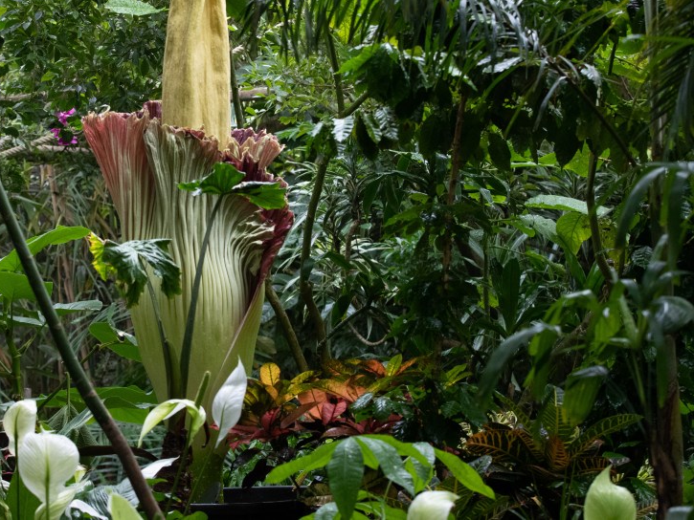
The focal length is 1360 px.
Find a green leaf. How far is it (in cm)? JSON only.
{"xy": [42, 244], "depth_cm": 405.6}
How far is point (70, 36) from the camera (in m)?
5.413
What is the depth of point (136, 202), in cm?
378.9
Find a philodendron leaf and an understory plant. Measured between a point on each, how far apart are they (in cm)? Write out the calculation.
Philodendron leaf: at (238, 187), depth ≈ 349.4 cm
Understory plant: at (197, 175), depth ≈ 369.3 cm
Difference in the image plane ≈ 11.0 cm
Depth difference = 369.3 - 349.4 = 19.9 cm
Total distance = sqrt(difference in the image plane^2 + depth difference^2) = sqrt(11.0^2 + 19.9^2) = 22.7 cm
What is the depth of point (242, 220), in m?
3.744
